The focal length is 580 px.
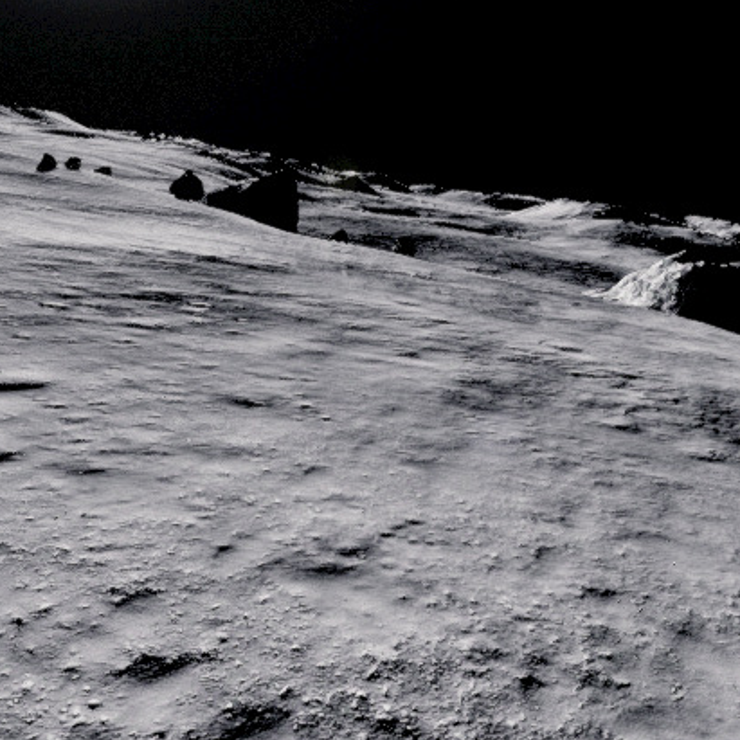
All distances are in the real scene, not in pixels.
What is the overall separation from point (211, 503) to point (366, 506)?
7.97 ft

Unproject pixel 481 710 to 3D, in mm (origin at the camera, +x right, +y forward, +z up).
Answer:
(1184, 6428, -3430)

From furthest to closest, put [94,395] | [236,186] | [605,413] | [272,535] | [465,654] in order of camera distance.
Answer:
[236,186]
[605,413]
[94,395]
[272,535]
[465,654]

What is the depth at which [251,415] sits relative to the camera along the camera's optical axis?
12731 mm

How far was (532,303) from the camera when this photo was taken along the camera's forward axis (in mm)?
33378

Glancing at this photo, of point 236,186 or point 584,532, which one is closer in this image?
point 584,532

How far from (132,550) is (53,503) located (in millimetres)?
1611

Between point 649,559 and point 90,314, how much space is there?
52.1 ft

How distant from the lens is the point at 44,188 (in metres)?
47.1

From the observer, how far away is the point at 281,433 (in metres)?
12.1

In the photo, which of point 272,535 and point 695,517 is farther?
point 695,517

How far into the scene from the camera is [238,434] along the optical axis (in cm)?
1173

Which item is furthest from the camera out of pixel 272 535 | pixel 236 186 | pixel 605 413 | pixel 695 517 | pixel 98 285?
pixel 236 186

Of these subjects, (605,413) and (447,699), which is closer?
(447,699)

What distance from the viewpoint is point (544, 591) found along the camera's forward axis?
8466 mm

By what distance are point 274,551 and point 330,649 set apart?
1833mm

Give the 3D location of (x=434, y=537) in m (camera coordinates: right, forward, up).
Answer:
(1.05, 9.35, -2.52)

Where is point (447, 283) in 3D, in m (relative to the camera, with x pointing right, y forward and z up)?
(4.93, 35.32, 5.53)

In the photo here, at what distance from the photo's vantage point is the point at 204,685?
6260 millimetres

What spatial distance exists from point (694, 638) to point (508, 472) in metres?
4.54

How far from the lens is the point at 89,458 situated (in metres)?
10.0

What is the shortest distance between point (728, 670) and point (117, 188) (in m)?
60.4

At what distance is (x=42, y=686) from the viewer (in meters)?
6.00
